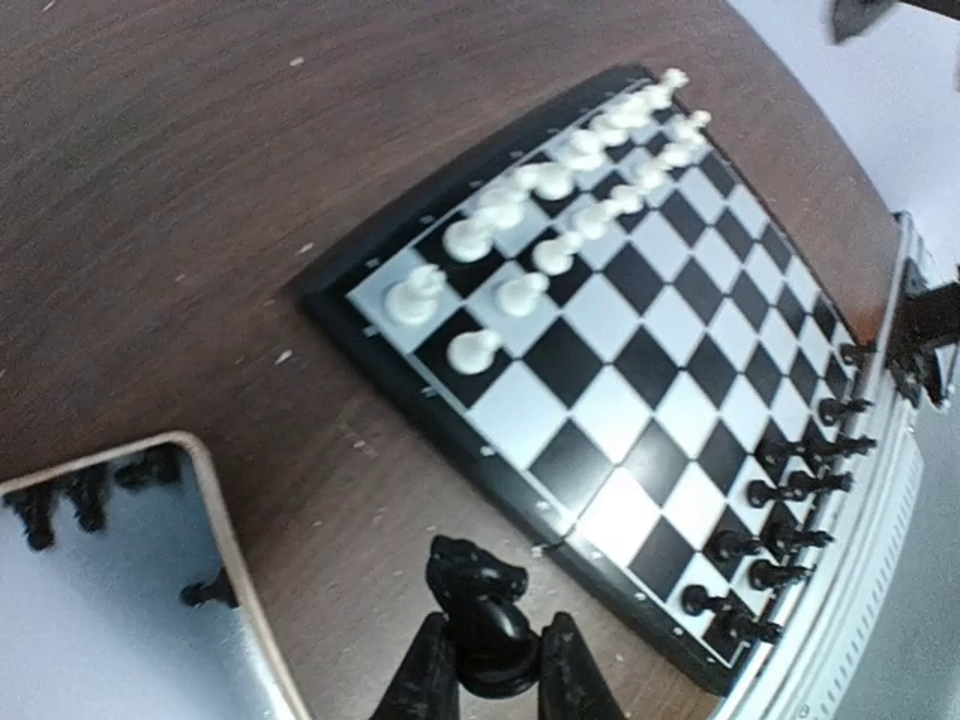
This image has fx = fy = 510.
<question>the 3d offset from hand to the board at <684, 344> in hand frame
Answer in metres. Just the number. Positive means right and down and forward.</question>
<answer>(+0.093, -0.001, +0.165)</answer>
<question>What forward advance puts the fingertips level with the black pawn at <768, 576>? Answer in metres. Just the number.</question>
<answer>0.097</answer>
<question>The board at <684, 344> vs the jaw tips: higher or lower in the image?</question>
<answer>higher</answer>
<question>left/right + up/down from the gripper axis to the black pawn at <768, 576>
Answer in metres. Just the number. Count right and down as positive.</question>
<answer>(+0.140, +0.099)</answer>
